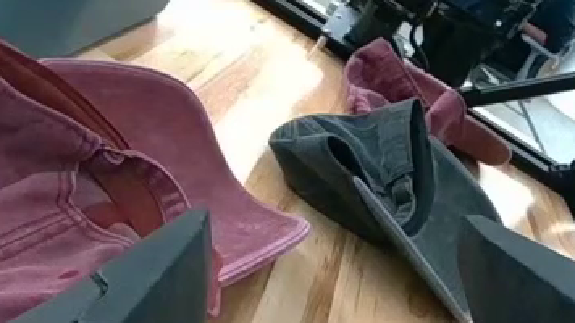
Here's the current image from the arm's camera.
From the camera's viewpoint, the closer of the maroon cap at (x=29, y=180) and the spot at (x=167, y=110) is the maroon cap at (x=29, y=180).
Between the spot at (x=196, y=315) and the spot at (x=548, y=167), the one more in the foreground is the spot at (x=196, y=315).
Weighing the spot at (x=425, y=136) against the spot at (x=110, y=249) for camera distance, the nearer is the spot at (x=110, y=249).
The camera sees the spot at (x=448, y=199) at a depth of 460 mm.
The depth of the spot at (x=194, y=260) is 89 mm.
